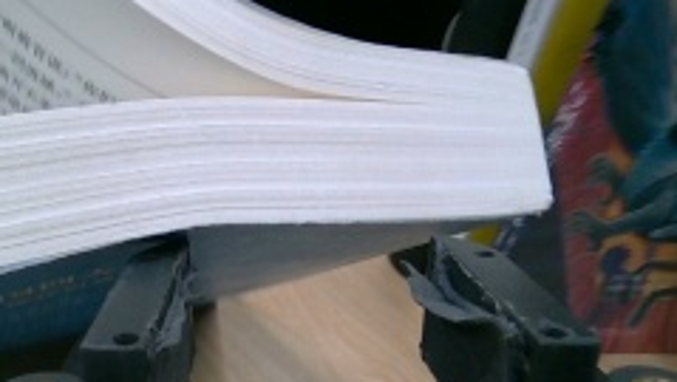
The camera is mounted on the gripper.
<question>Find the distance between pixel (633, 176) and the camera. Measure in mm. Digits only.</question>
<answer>290</answer>
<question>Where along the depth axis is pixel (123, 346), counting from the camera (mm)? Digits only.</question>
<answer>67</answer>
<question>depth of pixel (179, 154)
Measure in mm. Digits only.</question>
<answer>102</answer>
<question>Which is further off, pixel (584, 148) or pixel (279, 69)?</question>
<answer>pixel (584, 148)</answer>
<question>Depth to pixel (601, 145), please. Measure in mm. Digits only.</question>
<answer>273</answer>
